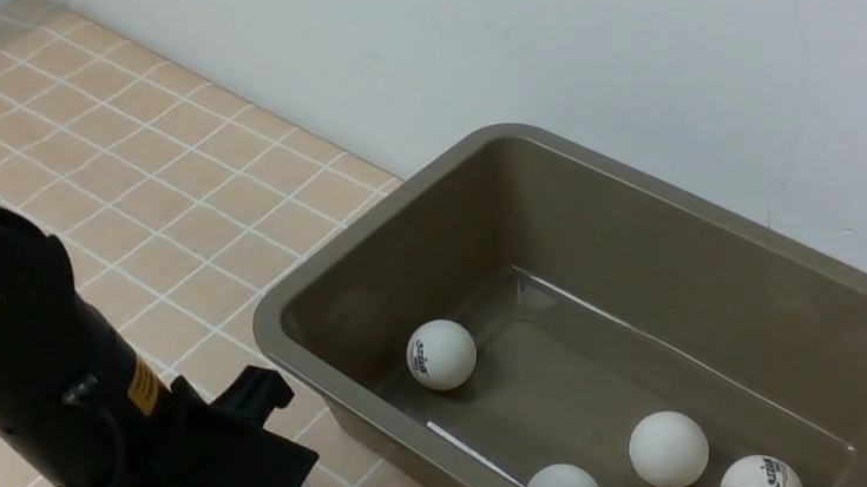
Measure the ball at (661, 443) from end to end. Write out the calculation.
Actual size ≈ 3.9 cm
Edge pixels: (640, 422), (696, 478)
Apparent size = √((696 − 640)² + (478 − 422)²) = 79 px
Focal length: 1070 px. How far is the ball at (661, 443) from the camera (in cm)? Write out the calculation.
Distance = focal length × actual size / apparent size = 1070 × 3.9 / 79 = 52.8 cm
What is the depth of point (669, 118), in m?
0.58
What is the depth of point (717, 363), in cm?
61.6
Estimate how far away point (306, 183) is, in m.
0.75
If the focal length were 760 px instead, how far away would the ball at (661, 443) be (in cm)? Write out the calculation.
Distance = focal length × actual size / apparent size = 760 × 3.9 / 79 = 37.5 cm
